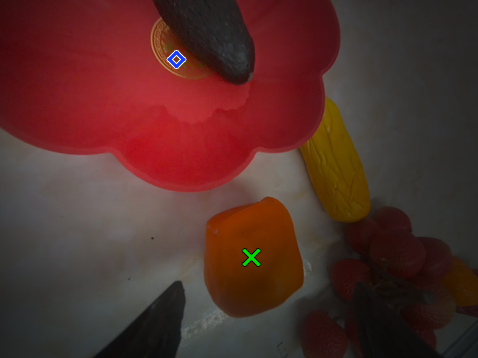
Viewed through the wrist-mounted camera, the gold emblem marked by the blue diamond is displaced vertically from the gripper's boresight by 97 mm up.
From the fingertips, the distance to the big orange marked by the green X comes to 26 mm.
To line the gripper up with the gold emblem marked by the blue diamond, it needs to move 78 mm left.
